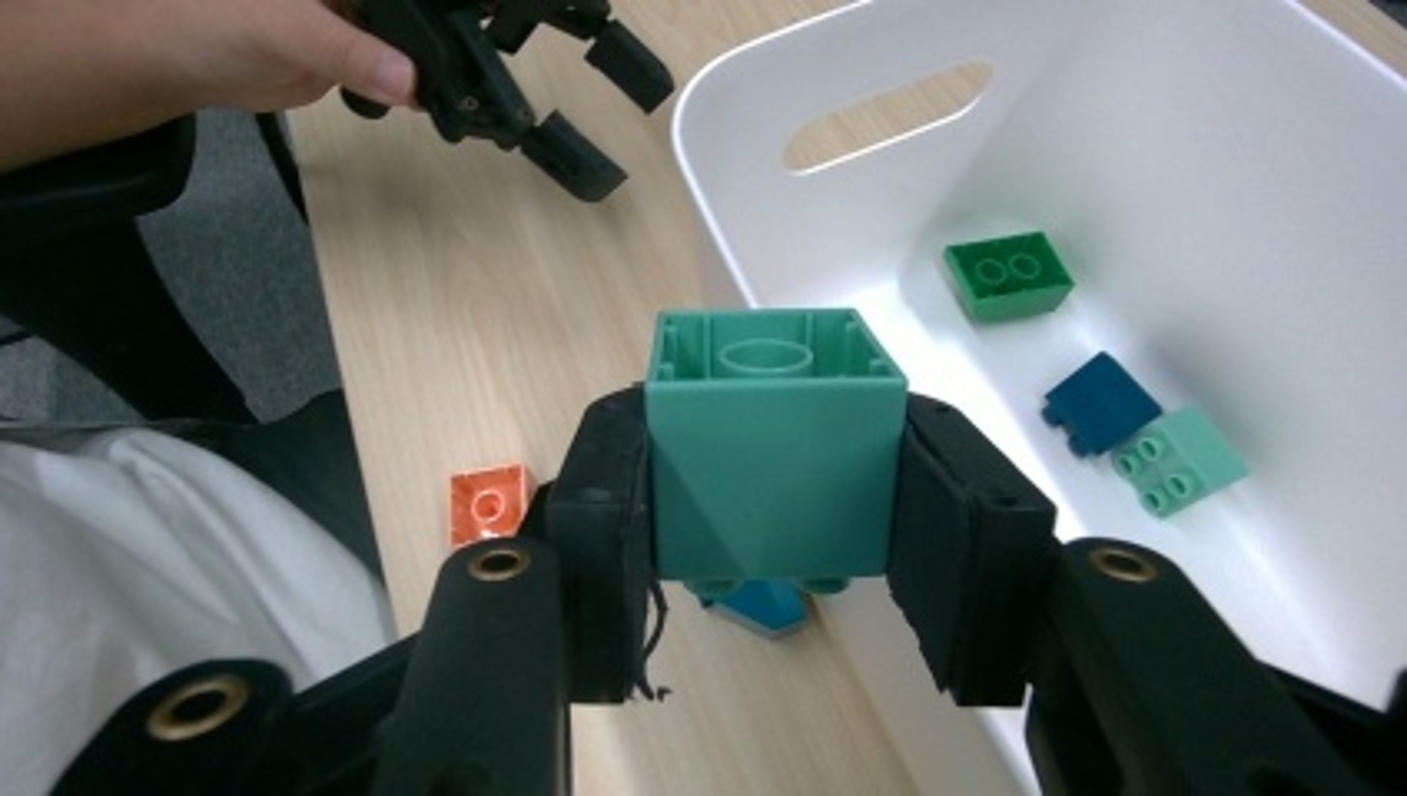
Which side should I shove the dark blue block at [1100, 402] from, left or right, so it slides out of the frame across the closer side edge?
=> Left.
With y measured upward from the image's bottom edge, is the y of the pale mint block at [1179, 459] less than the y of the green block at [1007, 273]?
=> Yes.
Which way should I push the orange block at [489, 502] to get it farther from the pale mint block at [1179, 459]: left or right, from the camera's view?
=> Left.
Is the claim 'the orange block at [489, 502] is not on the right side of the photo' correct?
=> Yes.
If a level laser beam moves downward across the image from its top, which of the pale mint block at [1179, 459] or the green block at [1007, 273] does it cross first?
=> The green block.
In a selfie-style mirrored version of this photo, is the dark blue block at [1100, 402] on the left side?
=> Yes.
